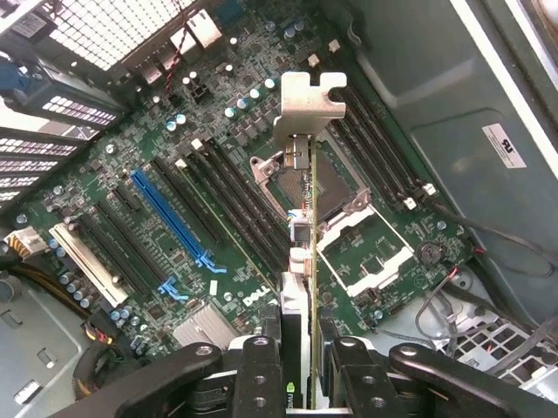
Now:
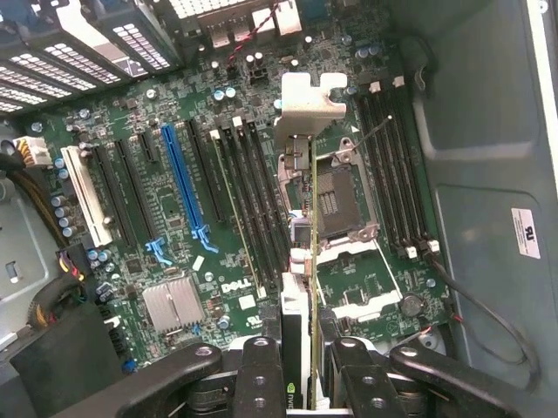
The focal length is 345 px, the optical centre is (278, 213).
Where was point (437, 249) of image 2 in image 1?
[434, 191]
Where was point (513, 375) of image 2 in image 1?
[551, 287]
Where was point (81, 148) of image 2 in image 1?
[67, 223]
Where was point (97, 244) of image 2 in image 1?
[114, 304]
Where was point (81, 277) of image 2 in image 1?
[109, 340]
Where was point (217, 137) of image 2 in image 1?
[184, 165]
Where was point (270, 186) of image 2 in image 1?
[252, 192]
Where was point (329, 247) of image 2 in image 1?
[329, 228]
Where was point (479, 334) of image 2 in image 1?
[506, 258]
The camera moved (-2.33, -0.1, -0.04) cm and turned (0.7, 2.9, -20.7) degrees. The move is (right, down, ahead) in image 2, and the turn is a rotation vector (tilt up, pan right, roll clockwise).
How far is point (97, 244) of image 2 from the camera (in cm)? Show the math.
In image 1: (114, 304)
Lens distortion: small
Without the rotation = (114, 304) rotated by (-0.7, -2.9, 20.7) degrees = (69, 242)
Disparity in x = 69 - 97 = -28 px
Pixels from centre = 69 - 278 = -209 px
Depth = (focal length * move right - pixels from centre * move ahead) / disparity = (345 * (-2.33) - (-209) * (-0.04)) / (-28) = (-803.85 - 8.36) / (-28) = -812.21 / (-28) = 29.0 cm
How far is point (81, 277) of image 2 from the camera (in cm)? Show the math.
In image 1: (109, 340)
Lens distortion: small
Without the rotation = (109, 340) rotated by (-0.7, -2.9, 20.7) degrees = (50, 275)
Disparity in x = 50 - 81 = -31 px
Pixels from centre = 50 - 278 = -228 px
Depth = (focal length * move right - pixels from centre * move ahead) / disparity = (345 * (-2.33) - (-228) * (-0.04)) / (-31) = (-803.85 - 9.12) / (-31) = -812.97 / (-31) = 26.2 cm
